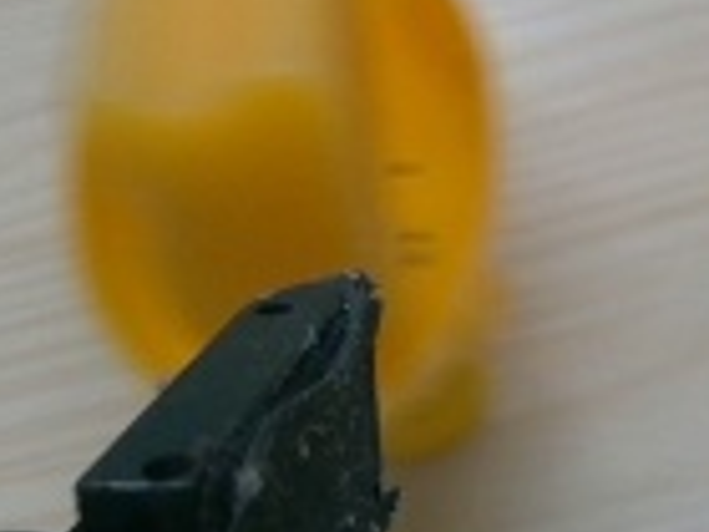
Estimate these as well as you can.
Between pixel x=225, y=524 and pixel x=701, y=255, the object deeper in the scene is pixel x=701, y=255.
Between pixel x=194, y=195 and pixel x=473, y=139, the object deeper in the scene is pixel x=473, y=139.
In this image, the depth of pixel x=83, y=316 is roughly 10.1 inches.
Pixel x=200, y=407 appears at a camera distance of 3.2 inches.
